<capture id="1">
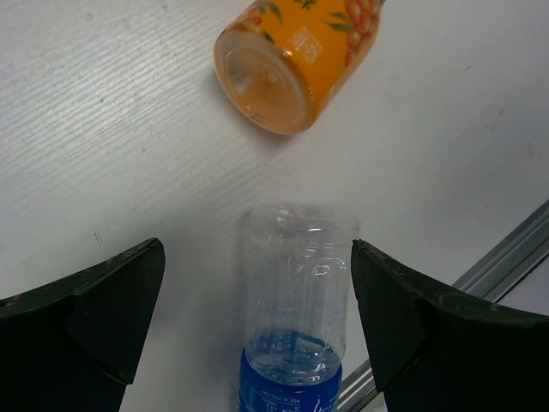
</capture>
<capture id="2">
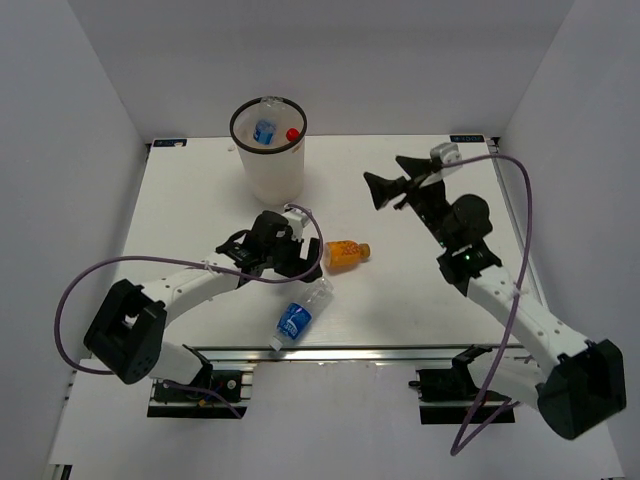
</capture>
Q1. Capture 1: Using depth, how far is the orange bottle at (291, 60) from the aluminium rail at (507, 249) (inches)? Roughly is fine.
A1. Around 11 inches.

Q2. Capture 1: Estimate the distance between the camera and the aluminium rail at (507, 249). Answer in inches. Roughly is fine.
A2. Around 12 inches.

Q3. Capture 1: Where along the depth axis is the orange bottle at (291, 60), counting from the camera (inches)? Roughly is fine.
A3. Around 6 inches.

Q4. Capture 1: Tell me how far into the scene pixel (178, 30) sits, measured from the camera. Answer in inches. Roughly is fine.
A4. Around 8 inches.

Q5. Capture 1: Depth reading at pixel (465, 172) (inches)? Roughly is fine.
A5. Around 11 inches.

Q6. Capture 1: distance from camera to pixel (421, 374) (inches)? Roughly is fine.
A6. Around 3 inches.

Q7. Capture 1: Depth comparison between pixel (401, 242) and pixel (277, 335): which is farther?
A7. Pixel (401, 242).

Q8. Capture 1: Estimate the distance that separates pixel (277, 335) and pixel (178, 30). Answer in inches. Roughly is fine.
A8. Around 8 inches.

